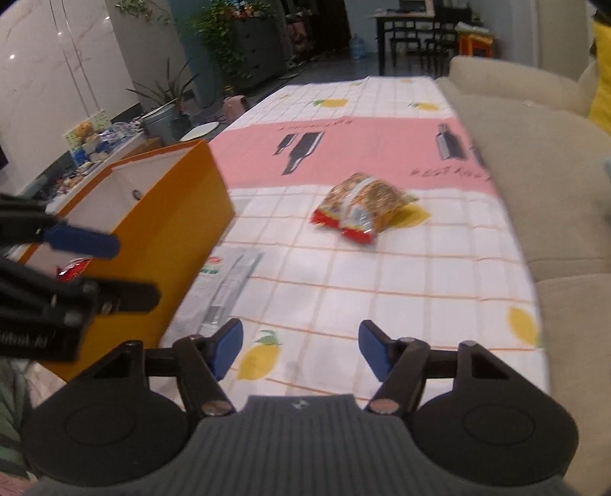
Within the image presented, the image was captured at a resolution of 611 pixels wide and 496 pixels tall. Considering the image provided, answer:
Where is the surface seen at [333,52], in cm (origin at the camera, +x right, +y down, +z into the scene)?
(61.9, -388.0, 438.2)

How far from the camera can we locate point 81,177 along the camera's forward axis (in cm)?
124.7

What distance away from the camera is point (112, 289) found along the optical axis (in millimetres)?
110

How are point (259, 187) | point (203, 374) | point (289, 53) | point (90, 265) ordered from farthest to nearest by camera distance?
point (289, 53) → point (259, 187) → point (90, 265) → point (203, 374)

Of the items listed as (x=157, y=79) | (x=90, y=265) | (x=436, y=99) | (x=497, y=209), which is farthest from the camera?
(x=157, y=79)

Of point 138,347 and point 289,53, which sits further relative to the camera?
point 289,53

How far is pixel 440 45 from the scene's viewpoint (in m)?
2.341

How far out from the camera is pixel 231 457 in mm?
41

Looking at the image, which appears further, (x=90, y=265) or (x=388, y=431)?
(x=90, y=265)

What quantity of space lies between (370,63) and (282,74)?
4.160 ft

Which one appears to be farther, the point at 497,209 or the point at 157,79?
the point at 157,79

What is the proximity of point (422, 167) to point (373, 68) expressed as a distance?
3.494 m

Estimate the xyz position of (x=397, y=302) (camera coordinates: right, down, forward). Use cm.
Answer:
(8.3, 3.9, 23.6)

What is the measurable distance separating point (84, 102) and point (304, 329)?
81.62 inches

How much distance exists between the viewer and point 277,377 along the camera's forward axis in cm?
21.1

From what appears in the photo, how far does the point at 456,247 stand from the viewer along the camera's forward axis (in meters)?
0.262

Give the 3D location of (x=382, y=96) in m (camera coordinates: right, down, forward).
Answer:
(0.220, -0.436, 0.662)

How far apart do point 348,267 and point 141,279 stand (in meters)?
0.196

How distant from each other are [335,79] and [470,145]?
9.573 ft

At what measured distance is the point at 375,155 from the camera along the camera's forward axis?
0.425m

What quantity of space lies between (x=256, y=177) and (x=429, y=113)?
41.5 cm

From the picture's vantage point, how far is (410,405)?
5.9 cm

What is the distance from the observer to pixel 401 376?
0.232 feet
